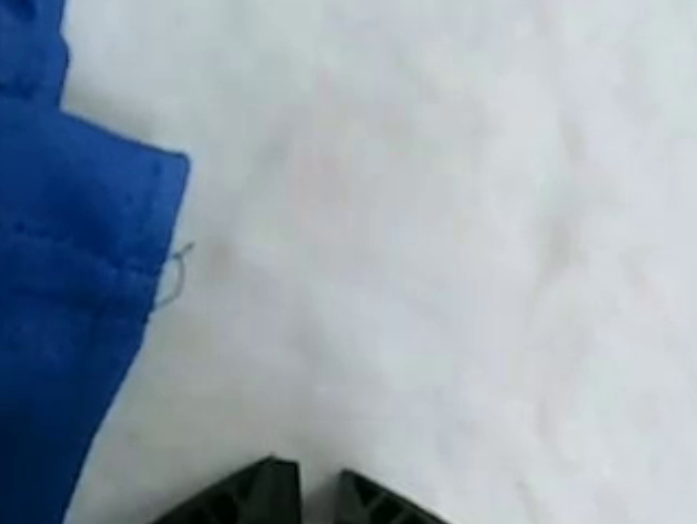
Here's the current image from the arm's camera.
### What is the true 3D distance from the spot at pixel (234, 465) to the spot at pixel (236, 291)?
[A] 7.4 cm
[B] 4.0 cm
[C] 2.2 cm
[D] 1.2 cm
[C]

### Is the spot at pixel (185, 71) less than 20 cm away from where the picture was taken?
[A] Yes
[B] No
[A]

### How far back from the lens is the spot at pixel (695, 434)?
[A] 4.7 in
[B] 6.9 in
[A]

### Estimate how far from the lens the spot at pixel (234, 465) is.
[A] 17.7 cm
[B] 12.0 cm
[B]

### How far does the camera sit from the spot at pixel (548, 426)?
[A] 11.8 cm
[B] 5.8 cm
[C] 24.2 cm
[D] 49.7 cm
[A]

